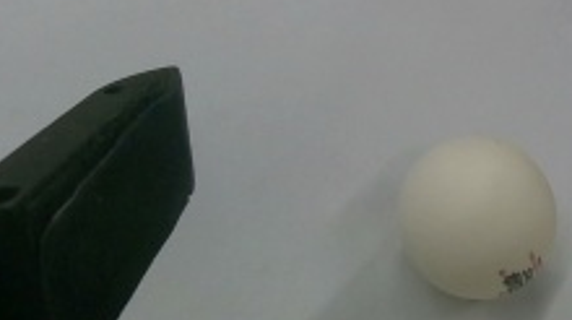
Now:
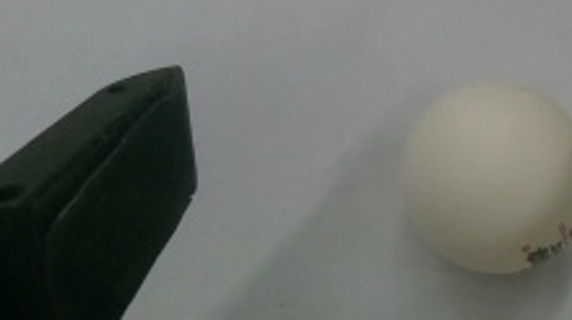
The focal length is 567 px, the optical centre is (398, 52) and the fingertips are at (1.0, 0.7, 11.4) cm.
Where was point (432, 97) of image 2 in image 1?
[420, 153]
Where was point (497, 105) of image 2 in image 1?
[477, 153]
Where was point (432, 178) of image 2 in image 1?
[423, 214]
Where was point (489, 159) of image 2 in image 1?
[470, 196]
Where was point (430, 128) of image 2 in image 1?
[419, 177]
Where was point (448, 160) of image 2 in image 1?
[436, 198]
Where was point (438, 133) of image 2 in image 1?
[426, 179]
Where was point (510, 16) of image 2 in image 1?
[490, 84]
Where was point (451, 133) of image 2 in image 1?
[437, 178]
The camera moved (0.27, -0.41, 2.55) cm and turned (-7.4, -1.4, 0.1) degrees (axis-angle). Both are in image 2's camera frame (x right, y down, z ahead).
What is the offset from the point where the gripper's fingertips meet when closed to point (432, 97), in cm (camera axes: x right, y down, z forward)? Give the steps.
Match in image 1: (420, 153)
Lens distortion: small
Without the rotation = (420, 153) rotated by (7.4, 1.4, -0.1) degrees = (434, 79)
Shift in y = 79 − 97 = -18 px
Pixels from centre = 79 − 52 = 27 px
Depth = (focal length × move down − pixels from centre × move ahead) ÷ shift = (567 × (-0.41) − 27 × 2.55) ÷ (-18) = (-232.47 − 68.85) ÷ (-18) = -301.32 ÷ (-18) = 16.7 cm
Right of the camera = (x − centre x) × depth ÷ focal length = (432 − 398) × 16.7 ÷ 567 = 1.0 cm
Down from the camera = (y − centre y) × depth ÷ focal length = (97 − 52) × 16.7 ÷ 567 = 1.3 cm
From the fingertips = (right, down, depth) − fingertips = (1.0, 1.3, 16.7) − (1.0, 0.7, 11.4) = (0.0, 0.6, 5.3) cm
If I closed now, would that point be between the fingertips? no
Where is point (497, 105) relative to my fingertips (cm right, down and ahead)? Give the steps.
Match in image 1: (477, 153)
Lens distortion: small
Without the rotation = (477, 153) rotated by (7.4, 1.4, -0.1) degrees = (490, 79)
Shift in y = 79 − 105 = -26 px
Pixels from centre = 79 − 52 = 27 px
Depth = (focal length × move down − pixels from centre × move ahead) ÷ shift = (567 × (-0.41) − 27 × 2.55) ÷ (-26) = (-232.47 − 68.85) ÷ (-26) = -301.32 ÷ (-26) = 11.6 cm
Right of the camera = (x − centre x) × depth ÷ focal length = (497 − 398) × 11.6 ÷ 567 = 2.0 cm
Down from the camera = (y − centre y) × depth ÷ focal length = (105 − 52) × 11.6 ÷ 567 = 1.1 cm
From the fingertips = (right, down, depth) − fingertips = (2.0, 1.1, 11.6) − (1.0, 0.7, 11.4) = (1.0, 0.4, 0.2) cm
If I closed now, would that point be between the fingertips? yes
